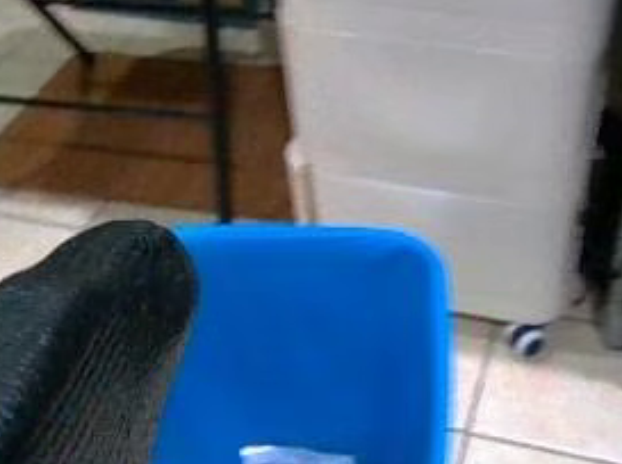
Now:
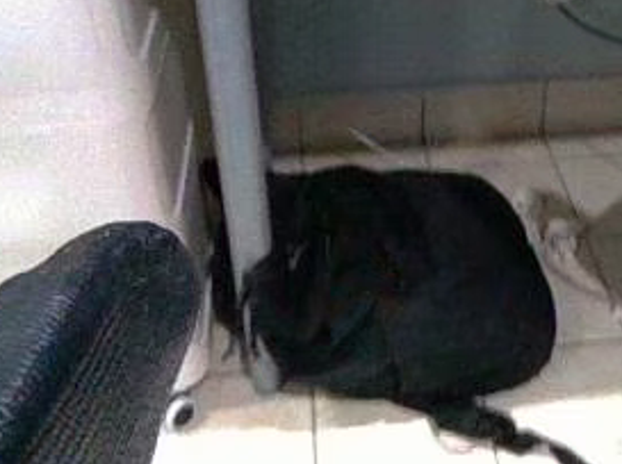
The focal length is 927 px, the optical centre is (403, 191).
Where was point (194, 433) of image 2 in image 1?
[538, 368]
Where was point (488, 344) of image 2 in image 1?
out of view
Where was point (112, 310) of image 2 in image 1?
on the gripper
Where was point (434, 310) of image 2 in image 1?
out of view
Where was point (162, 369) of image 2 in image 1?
on the gripper
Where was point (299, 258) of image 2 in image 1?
out of view
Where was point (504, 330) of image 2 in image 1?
out of view
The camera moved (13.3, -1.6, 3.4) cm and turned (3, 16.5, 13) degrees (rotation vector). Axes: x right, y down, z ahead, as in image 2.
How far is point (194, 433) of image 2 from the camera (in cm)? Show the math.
Same point in image 1: (538, 368)
Lens distortion: small
Corrected for the turn = (538, 368) rotated by (-3, -16.5, -13) degrees = (314, 413)
Disparity in x = 314 - 194 = 120 px
Pixels from centre = 314 - 403 = -89 px
Depth = (focal length × move right - pixels from centre × move ahead) / disparity = (927 × 13.3 - (-89) × 3.4) / 120 = (12329.1 - (-302.6)) / 120 = 12631.7 / 120 = 105.3 cm
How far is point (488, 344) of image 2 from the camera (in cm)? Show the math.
Same point in image 1: out of view, so can't triangulate
Depth ≈ 104.1 cm
